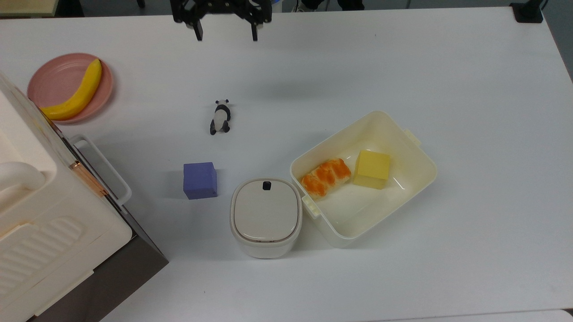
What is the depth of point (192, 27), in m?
0.646
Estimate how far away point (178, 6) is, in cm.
59.8
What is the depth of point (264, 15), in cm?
61.2
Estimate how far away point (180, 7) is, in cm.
60.1
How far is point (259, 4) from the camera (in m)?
0.591
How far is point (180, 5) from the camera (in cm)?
60.0
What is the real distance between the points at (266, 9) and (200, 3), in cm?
9.9
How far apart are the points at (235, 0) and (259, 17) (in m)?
0.051
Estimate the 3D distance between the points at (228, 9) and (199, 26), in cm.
8.5
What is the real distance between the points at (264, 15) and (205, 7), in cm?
8.9
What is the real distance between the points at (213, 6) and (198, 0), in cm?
2.3
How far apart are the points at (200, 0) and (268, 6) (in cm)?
10.4
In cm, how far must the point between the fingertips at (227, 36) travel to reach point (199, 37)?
4.7
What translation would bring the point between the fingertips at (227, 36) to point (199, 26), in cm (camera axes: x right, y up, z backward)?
-4.4, 1.0, 1.8
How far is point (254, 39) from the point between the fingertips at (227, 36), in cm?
4.9
